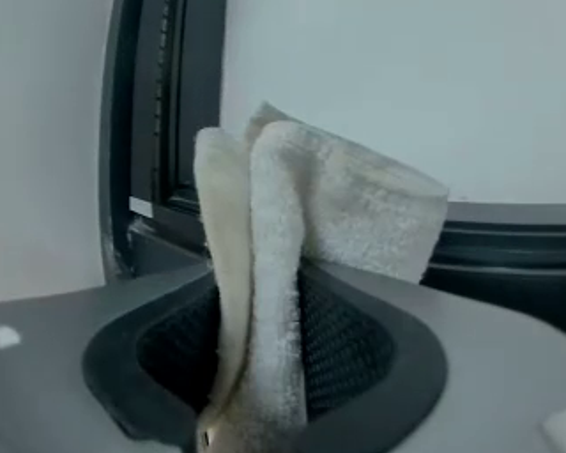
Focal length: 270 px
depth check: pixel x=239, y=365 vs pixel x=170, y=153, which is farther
pixel x=170, y=153
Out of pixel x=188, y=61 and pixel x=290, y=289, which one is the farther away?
pixel x=188, y=61
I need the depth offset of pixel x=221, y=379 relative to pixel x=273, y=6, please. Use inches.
-2.2
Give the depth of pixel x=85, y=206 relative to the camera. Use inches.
8.7
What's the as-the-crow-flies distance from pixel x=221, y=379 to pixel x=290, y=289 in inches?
2.2
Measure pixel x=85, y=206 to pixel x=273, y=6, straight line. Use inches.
10.1
